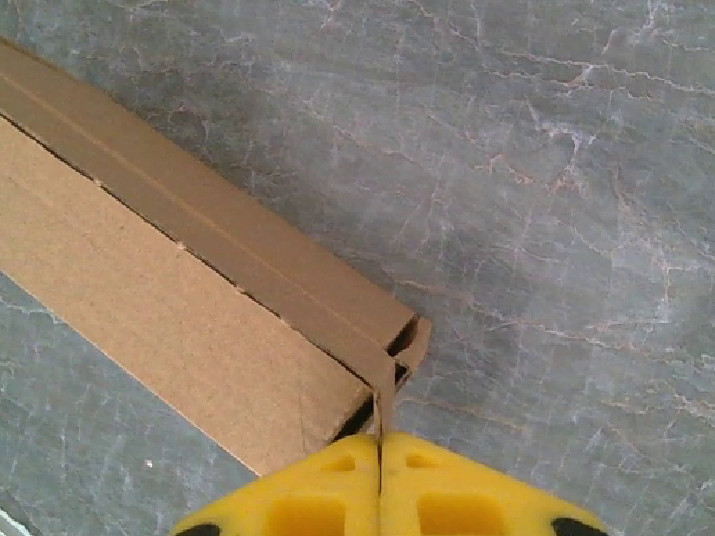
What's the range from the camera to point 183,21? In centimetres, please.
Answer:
27.8 centimetres
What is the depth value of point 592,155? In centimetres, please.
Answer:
24.2 centimetres
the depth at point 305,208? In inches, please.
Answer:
10.6 inches
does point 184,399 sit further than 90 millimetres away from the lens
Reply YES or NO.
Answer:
YES
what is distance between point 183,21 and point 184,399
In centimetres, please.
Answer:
22.3 centimetres
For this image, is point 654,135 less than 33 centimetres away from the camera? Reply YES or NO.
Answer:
YES
